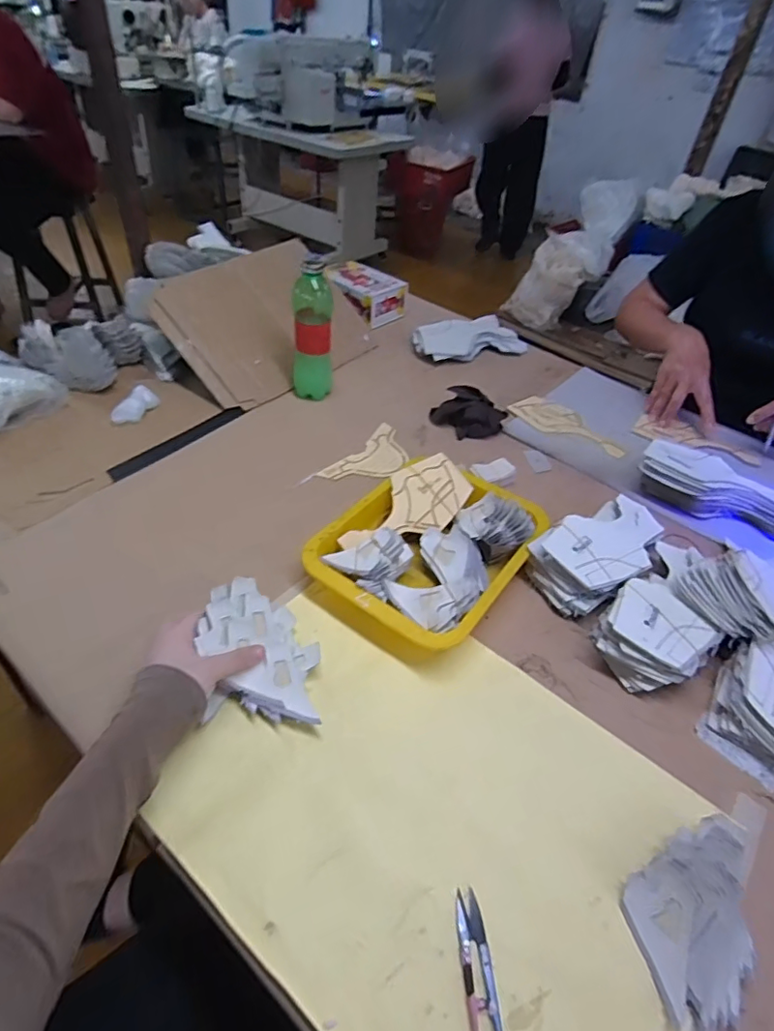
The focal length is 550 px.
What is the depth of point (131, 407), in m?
0.777
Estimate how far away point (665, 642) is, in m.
0.533
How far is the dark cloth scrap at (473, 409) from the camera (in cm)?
85.7
